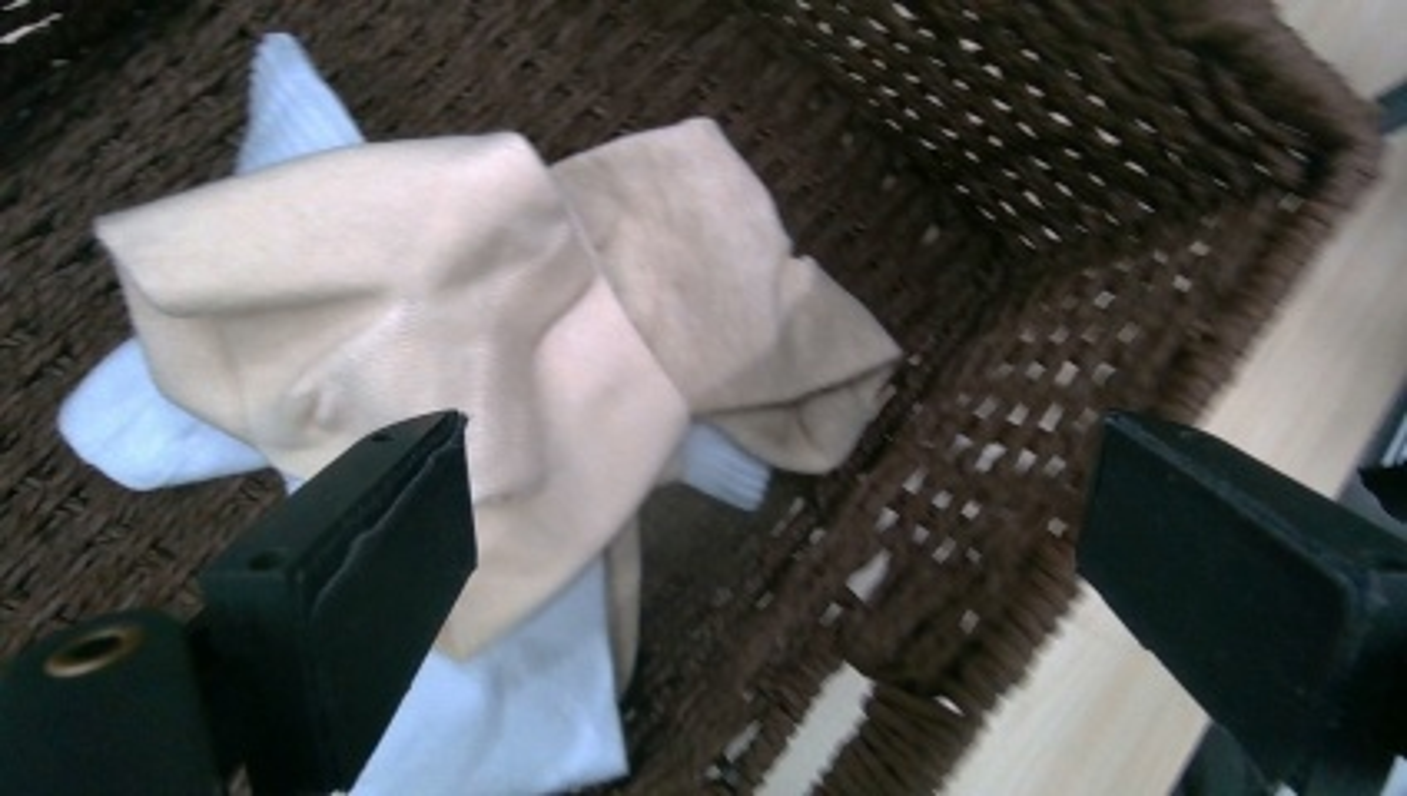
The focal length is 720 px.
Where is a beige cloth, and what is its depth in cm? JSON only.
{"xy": [370, 286], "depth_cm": 15.5}
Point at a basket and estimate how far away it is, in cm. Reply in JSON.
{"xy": [1063, 174], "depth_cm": 20.6}
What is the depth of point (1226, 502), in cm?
7.3
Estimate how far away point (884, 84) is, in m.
0.225
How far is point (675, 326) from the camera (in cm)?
21.0
